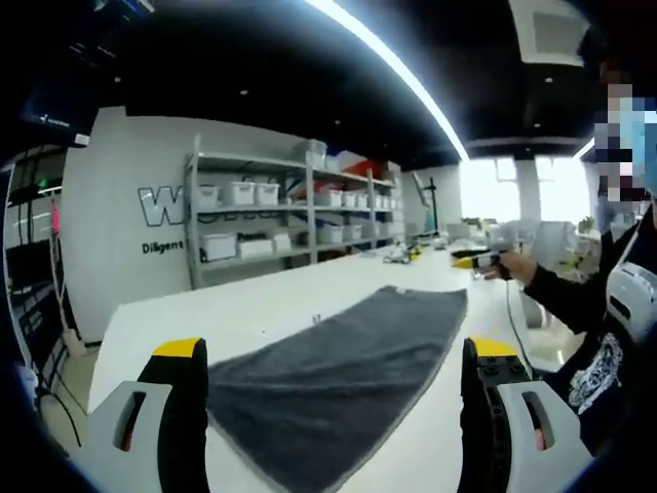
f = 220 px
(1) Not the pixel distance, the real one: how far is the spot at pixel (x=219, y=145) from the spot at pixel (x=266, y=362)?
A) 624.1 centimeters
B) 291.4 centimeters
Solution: B
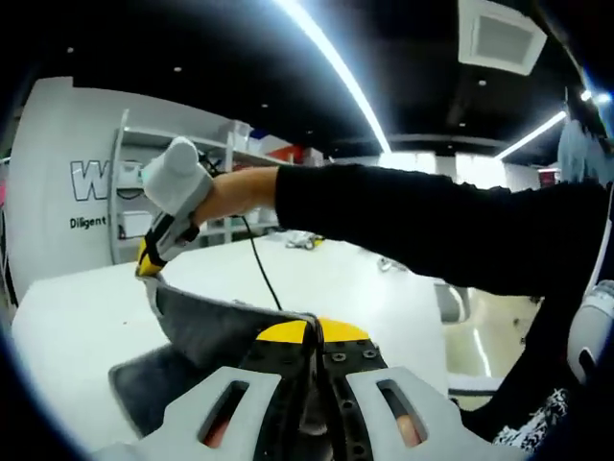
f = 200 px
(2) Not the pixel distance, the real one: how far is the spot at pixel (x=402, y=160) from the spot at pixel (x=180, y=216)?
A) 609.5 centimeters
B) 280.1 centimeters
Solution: A
